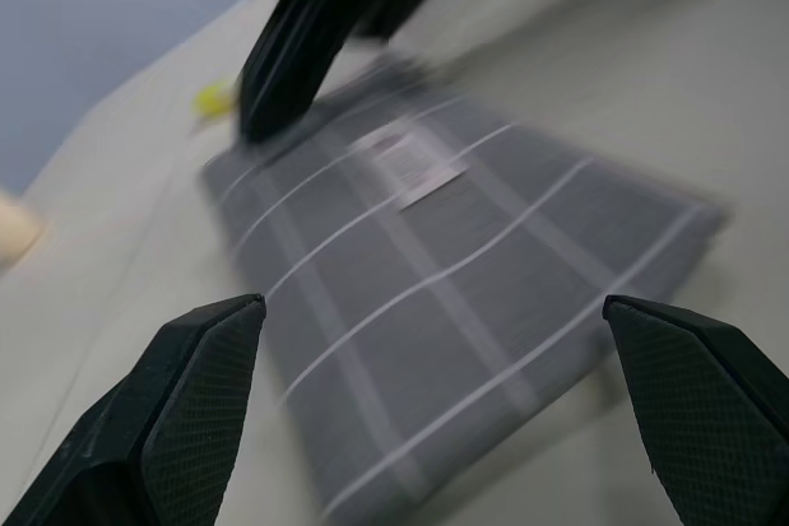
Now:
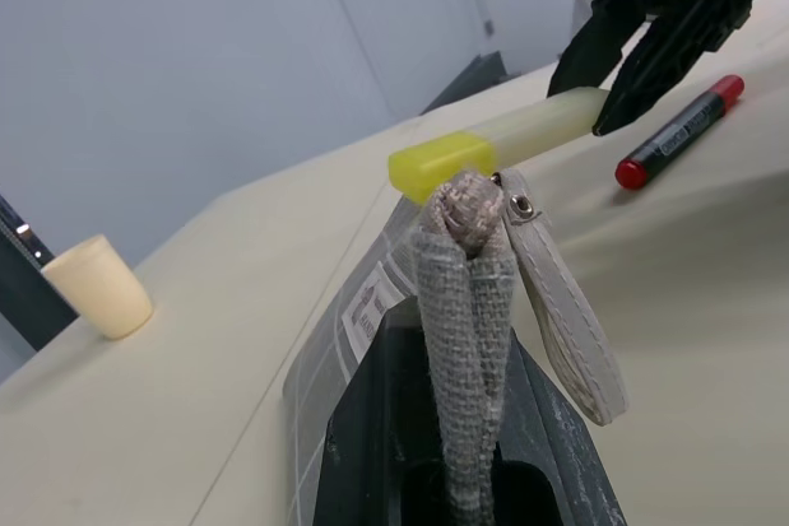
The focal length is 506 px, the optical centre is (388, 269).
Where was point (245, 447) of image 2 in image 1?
[138, 288]
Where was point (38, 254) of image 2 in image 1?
out of view
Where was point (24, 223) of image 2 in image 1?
out of view
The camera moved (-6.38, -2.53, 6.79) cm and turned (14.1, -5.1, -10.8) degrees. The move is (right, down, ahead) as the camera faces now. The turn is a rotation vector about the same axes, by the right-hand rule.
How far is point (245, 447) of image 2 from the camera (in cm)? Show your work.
Match in image 1: (138, 288)
Lens distortion: small
With the camera's turn undone = (138, 288) rotated by (-14.1, 5.1, 10.8) degrees = (175, 369)
Disparity in y = 369 - 447 = -78 px
Pixels from centre = 369 - 269 = 100 px
Depth = (focal length × move down - pixels from centre × move ahead) / disparity = (506 × (-2.53) - 100 × 6.79) / (-78) = (-1280.18 - 679) / (-78) = -1959.18 / (-78) = 25.1 cm
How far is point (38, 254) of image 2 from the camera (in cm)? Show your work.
Match in image 1: out of view, so can't triangulate
Estimated depth ≈ 77.7 cm
